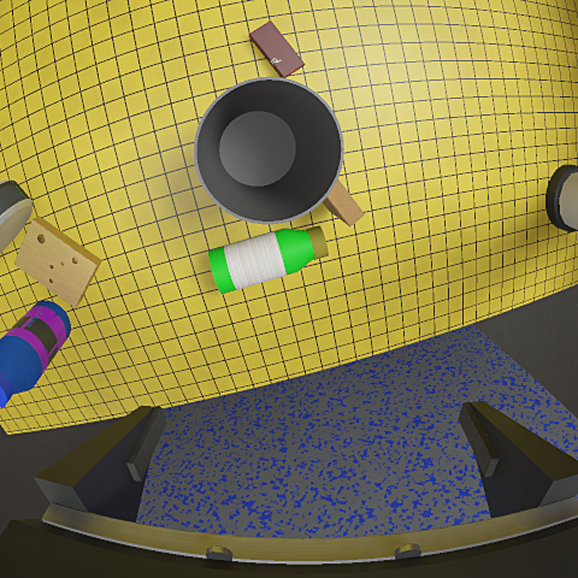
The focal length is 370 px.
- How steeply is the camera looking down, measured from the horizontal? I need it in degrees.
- About 66°.
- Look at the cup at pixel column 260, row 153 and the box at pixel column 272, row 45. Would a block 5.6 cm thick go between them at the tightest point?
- No.
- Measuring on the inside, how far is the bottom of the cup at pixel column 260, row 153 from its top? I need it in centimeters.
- About 13.2 cm.
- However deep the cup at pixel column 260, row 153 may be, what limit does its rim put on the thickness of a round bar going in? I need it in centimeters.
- About 8.4 cm.
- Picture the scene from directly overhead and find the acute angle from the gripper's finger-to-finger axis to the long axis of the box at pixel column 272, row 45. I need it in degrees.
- About 55°.
